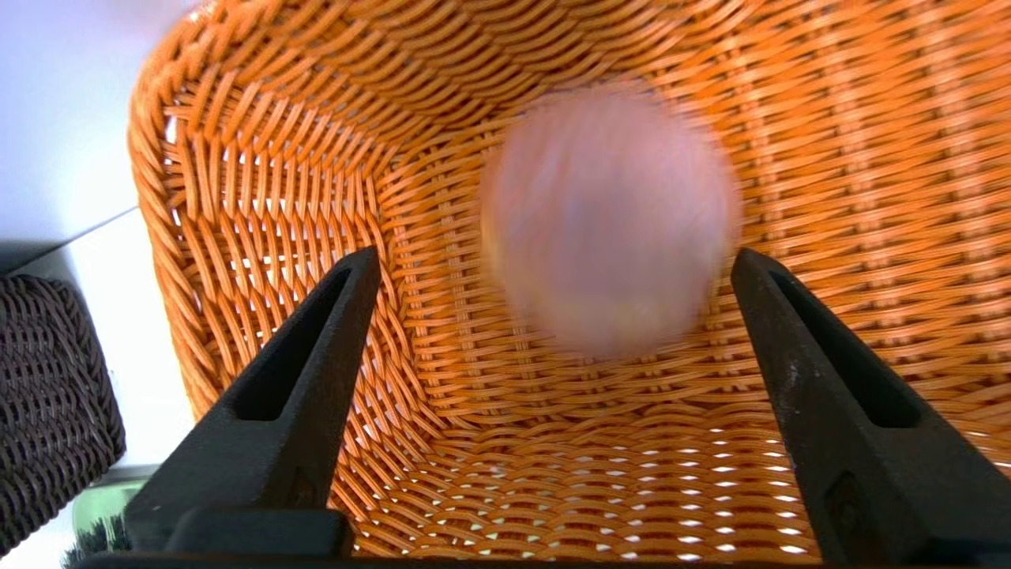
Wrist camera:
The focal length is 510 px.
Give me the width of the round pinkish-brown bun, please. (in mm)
93 millimeters
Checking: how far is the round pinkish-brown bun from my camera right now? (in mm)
177 millimeters
